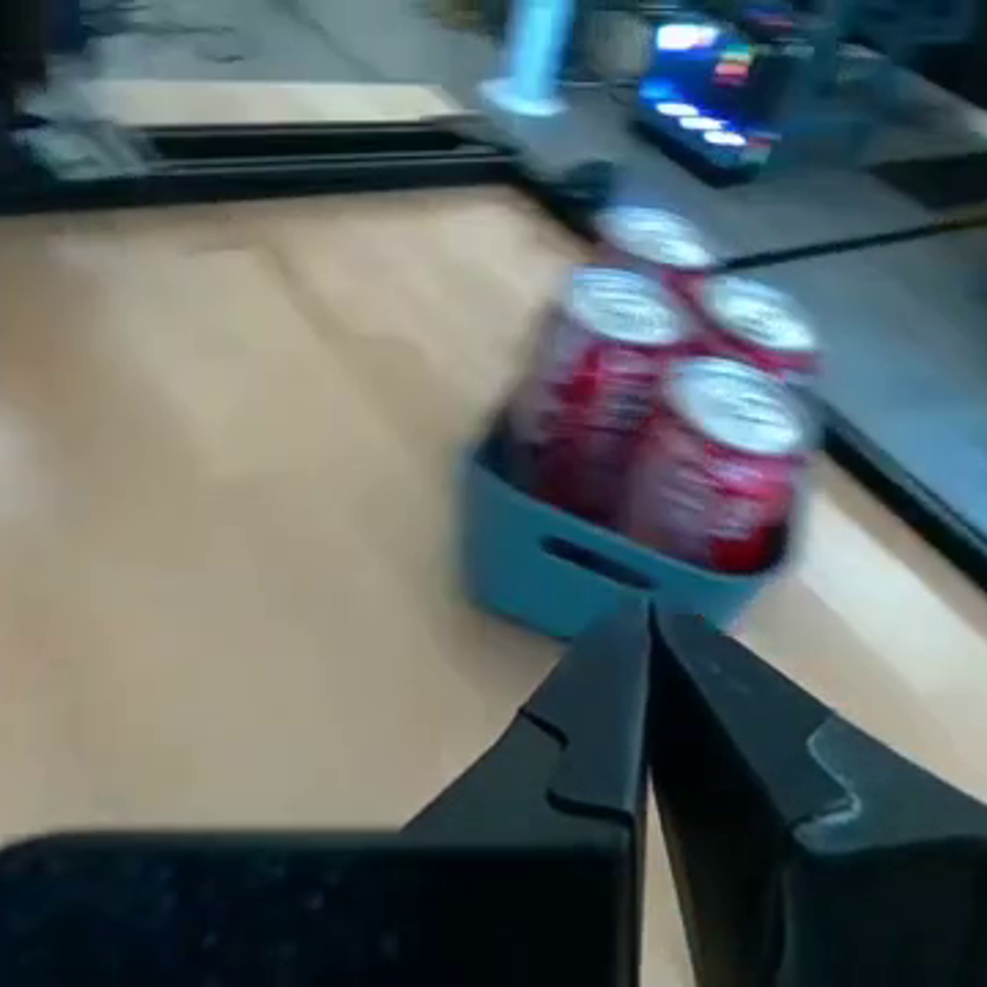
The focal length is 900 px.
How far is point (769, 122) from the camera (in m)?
3.13
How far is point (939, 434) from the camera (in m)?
2.30
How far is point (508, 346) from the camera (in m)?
0.55
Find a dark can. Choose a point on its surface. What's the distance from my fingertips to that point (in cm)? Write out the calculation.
Where the fingertips would meet: at (655, 645), depth ≈ 10.9 cm
Dark can: at (722, 461), depth ≈ 32.0 cm
Forward = object depth - fingertip depth = 32.0 - 10.9 = 21.1 cm
Right of the fingertips ≈ 4.4 cm
Down from the fingertips ≈ -2.9 cm
Distance = √(forward² + right² + down²) = √(21.1² + 4.4² + (-2.9)²) = 21.7 cm
